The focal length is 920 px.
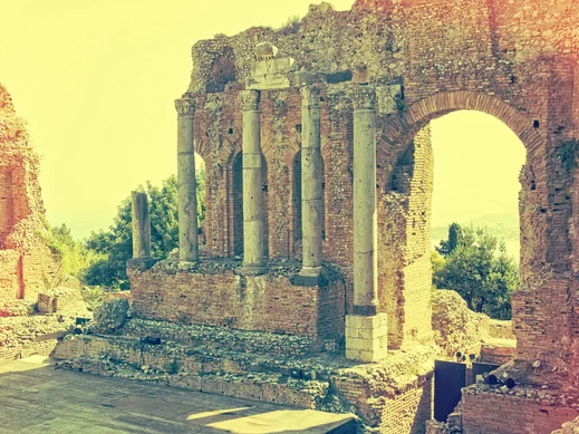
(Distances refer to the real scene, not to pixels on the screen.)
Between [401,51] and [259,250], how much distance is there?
562 centimetres

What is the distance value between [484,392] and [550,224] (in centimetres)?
357

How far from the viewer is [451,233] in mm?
36833

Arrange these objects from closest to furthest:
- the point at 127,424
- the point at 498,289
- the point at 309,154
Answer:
the point at 127,424 → the point at 309,154 → the point at 498,289

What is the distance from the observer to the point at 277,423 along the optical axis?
17.4 m

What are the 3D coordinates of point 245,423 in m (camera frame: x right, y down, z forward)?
(-0.83, 3.92, 17.42)

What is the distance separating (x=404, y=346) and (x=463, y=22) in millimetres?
7116

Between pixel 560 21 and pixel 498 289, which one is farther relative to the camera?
pixel 498 289

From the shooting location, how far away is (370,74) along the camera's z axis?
20621 millimetres

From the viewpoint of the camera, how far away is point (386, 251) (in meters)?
20.3

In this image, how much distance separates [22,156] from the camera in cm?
2778

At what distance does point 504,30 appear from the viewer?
733 inches

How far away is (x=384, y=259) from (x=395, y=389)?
127 inches

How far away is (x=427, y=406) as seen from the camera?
1951cm

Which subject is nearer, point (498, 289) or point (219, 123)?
point (219, 123)

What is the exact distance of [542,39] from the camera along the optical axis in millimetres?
18068

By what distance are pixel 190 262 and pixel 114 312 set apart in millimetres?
2444

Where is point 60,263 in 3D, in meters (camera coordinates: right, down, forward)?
(-7.12, 1.46, 28.60)

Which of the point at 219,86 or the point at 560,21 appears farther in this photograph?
the point at 219,86

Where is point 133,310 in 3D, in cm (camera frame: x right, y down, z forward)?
(-407, 244, 2391)

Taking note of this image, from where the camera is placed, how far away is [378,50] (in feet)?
67.2

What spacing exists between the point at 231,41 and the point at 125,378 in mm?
9182

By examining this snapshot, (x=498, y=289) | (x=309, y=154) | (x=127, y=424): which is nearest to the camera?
(x=127, y=424)
